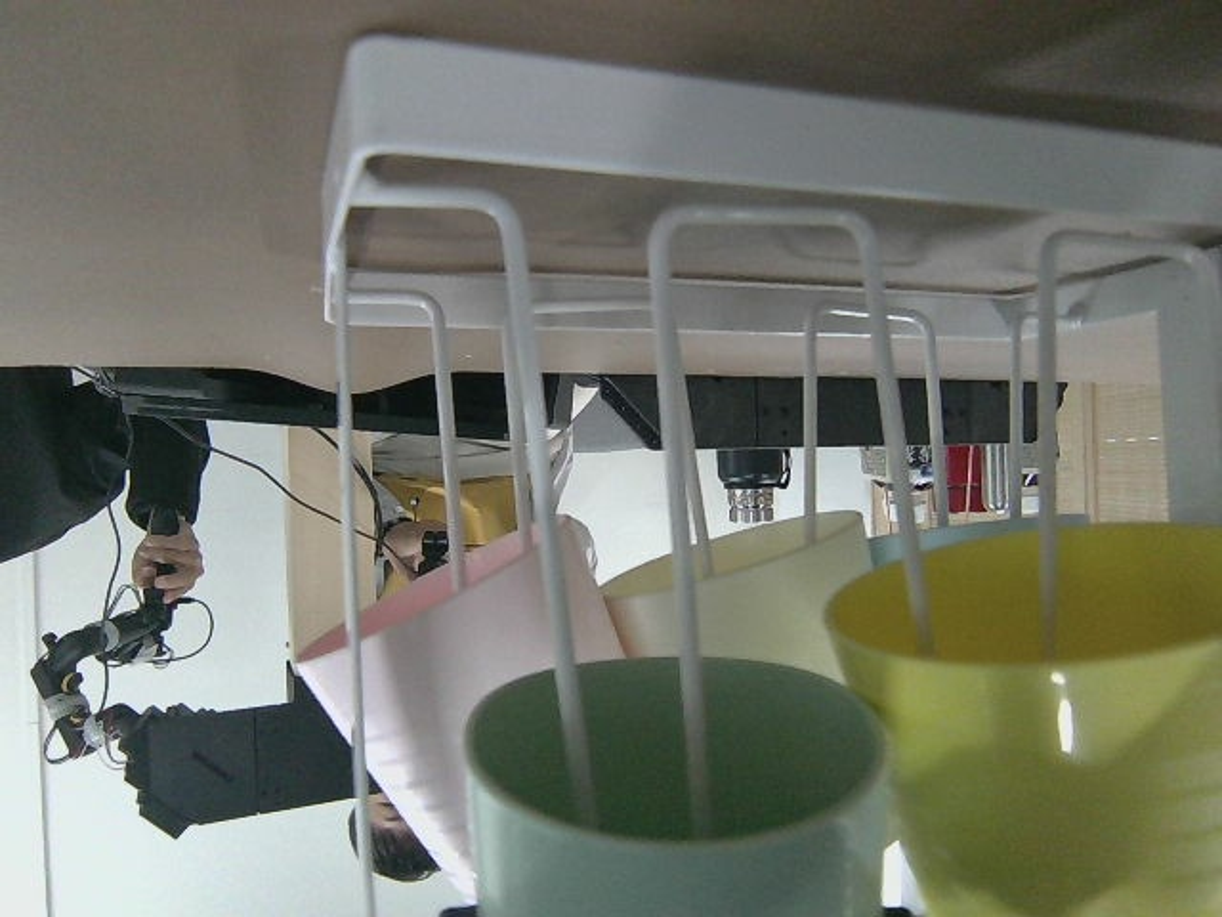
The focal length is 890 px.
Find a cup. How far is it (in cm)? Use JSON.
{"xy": [791, 849], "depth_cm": 11.3}
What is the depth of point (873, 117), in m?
0.13
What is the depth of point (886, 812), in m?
0.13
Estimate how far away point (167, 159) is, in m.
0.15
